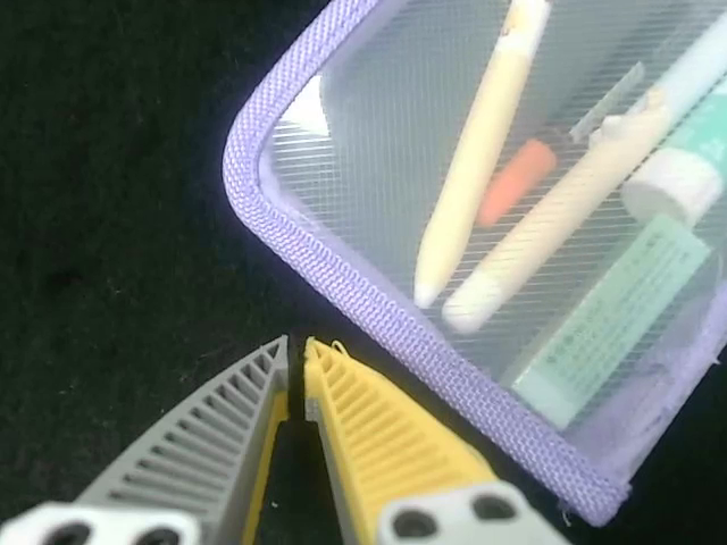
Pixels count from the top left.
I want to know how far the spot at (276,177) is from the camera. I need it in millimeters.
149 millimeters
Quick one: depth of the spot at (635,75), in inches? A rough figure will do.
6 inches
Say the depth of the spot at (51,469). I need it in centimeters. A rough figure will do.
14 centimeters
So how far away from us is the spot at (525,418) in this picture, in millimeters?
141 millimeters
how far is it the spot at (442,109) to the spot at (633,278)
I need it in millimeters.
73 millimeters
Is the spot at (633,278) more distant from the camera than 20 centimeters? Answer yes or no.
No
